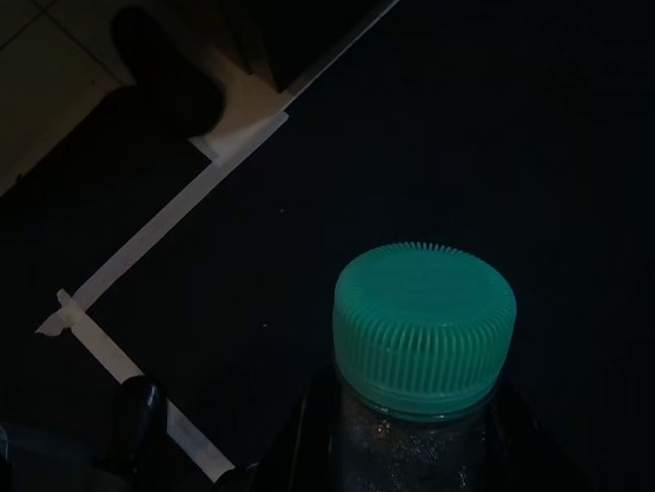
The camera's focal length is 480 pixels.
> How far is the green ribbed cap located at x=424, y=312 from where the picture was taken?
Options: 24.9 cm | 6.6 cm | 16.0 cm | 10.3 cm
6.6 cm
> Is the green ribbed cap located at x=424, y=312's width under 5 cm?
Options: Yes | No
Yes
